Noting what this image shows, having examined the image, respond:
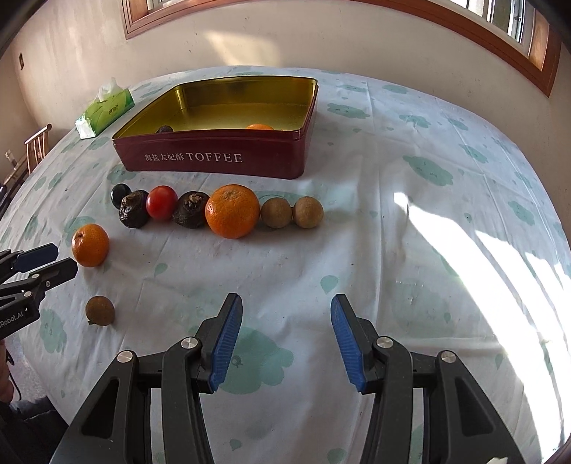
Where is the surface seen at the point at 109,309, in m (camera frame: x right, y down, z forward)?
(-0.131, 0.056, 0.124)

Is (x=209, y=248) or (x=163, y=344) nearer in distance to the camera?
(x=163, y=344)

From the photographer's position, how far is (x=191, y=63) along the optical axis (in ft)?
1.977

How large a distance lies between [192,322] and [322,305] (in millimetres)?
87

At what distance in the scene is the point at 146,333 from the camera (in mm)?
127

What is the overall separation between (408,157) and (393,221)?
112 millimetres

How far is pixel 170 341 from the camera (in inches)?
4.94

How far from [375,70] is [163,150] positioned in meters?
0.607

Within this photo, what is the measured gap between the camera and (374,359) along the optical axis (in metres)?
0.069

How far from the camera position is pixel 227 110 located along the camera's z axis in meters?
0.309

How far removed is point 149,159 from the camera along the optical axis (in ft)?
0.703

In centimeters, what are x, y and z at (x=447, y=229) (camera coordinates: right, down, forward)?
(15.4, -0.4, 17.5)

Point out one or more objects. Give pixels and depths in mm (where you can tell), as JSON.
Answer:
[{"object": "red TOFFEE tin", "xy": [217, 158], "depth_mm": 204}, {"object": "dark fruit", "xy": [164, 128]}, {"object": "orange", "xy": [260, 126]}]

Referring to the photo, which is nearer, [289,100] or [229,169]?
[229,169]

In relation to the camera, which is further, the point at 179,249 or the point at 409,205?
the point at 409,205

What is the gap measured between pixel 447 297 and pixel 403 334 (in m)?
0.052

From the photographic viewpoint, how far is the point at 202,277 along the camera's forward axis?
15.4 centimetres

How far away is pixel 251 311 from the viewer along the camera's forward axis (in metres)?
0.140
